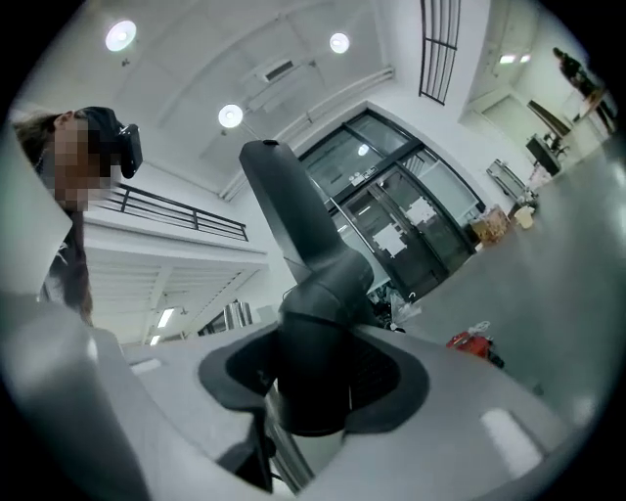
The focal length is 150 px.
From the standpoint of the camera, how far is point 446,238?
7.751 ft

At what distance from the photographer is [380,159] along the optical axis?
3.121 m

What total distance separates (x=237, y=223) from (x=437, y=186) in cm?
488.6

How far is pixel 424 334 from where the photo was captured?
140.2cm

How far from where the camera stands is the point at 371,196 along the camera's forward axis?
3.003 m

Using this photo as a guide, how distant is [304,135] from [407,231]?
3.570 m

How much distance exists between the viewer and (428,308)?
1883 millimetres

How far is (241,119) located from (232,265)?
132.19 inches

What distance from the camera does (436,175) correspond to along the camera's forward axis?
8.388ft

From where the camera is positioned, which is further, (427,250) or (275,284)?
(275,284)

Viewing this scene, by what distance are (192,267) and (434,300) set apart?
4.256 metres

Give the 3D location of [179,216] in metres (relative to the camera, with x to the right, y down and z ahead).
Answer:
(-2.474, -0.626, 2.145)

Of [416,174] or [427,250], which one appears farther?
[416,174]

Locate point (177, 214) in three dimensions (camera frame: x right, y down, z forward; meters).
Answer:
(-2.519, -0.665, 2.130)

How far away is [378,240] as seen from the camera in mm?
2865

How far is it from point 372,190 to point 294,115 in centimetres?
299.5

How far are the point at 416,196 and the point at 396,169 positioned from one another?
75.7cm

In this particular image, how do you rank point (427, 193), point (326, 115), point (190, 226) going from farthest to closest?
point (326, 115) → point (427, 193) → point (190, 226)

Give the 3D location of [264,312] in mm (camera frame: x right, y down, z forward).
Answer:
(-1049, 1323, 2943)

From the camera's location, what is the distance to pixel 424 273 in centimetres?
246.6

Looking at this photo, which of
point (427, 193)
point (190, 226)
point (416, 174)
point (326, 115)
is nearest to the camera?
point (190, 226)

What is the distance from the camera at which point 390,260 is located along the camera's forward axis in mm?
2729
